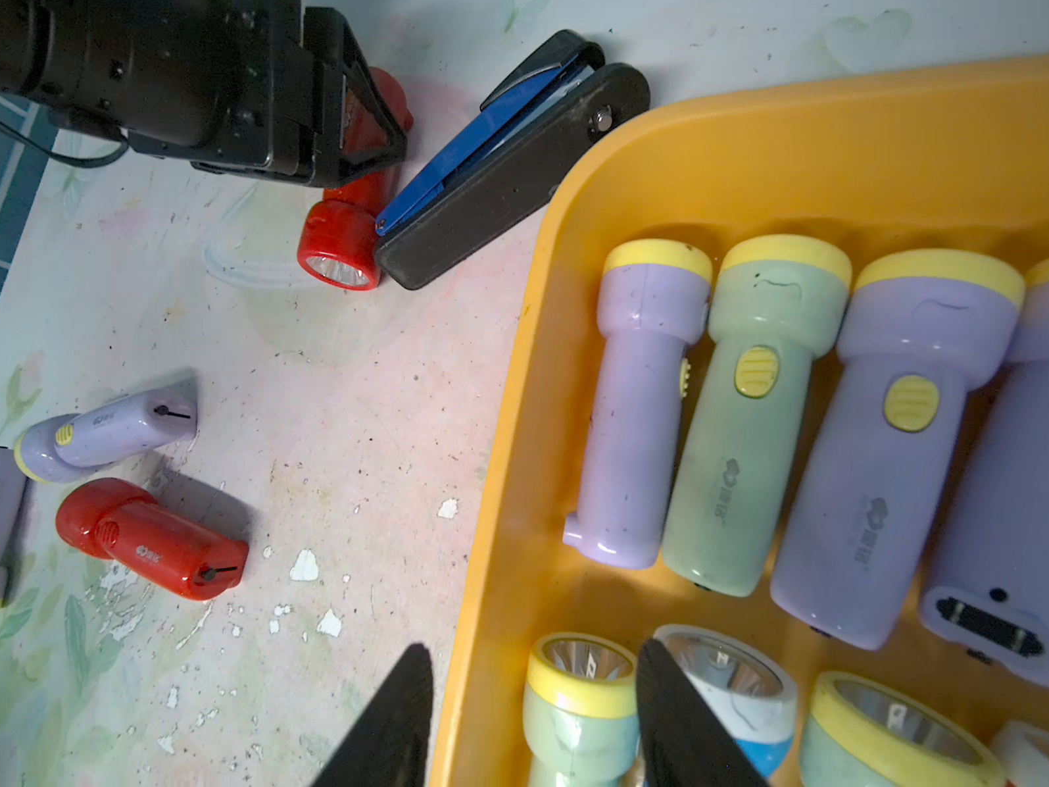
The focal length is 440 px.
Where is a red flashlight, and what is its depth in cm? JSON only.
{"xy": [110, 519], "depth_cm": 27.7}
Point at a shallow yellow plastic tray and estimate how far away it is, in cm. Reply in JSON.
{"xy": [987, 157], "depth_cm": 13.9}
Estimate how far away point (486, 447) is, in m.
0.241
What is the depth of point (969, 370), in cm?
14.0
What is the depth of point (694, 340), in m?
0.183
